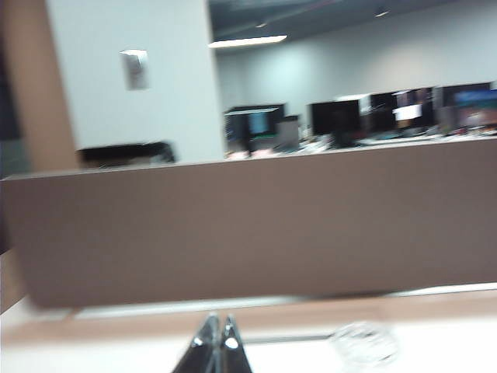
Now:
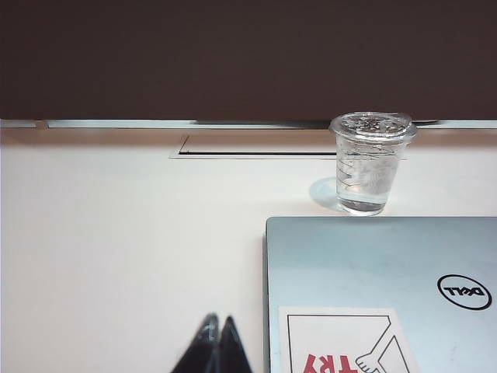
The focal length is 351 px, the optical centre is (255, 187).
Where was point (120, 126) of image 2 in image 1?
[139, 312]
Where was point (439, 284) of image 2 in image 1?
out of view
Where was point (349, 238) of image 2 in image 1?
out of view
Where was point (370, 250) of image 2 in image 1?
out of view
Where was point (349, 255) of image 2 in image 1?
out of view
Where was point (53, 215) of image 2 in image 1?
out of view
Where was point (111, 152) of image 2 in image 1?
[132, 349]
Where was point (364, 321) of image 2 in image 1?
out of view
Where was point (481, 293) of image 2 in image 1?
out of view
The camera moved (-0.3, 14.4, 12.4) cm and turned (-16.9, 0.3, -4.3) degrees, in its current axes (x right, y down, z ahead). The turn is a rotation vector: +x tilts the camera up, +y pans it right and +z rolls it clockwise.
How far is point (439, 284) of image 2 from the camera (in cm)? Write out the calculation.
Match in image 1: out of view, so can't triangulate
Depth by eye ≈ 30.5 cm
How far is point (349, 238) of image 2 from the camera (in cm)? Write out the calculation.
Match in image 1: out of view, so can't triangulate
Depth by eye ≈ 36.4 cm
